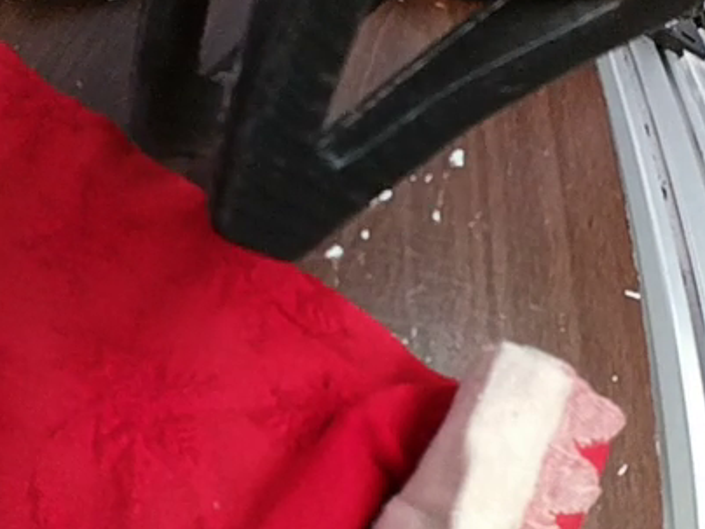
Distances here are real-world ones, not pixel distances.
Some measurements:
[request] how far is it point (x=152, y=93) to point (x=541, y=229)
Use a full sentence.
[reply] The direct distance between point (x=152, y=93) and point (x=541, y=229) works out to 4.5 inches.
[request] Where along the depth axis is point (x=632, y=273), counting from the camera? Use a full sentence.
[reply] The camera is separated from point (x=632, y=273) by 6.7 inches.
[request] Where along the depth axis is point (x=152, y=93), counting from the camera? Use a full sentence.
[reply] The range from the camera to point (x=152, y=93) is 3.7 inches.
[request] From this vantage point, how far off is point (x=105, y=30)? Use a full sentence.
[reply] The scene depth at point (x=105, y=30) is 5.8 inches.
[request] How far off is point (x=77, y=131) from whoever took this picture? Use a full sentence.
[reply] The camera sees point (x=77, y=131) at a depth of 4.2 inches.
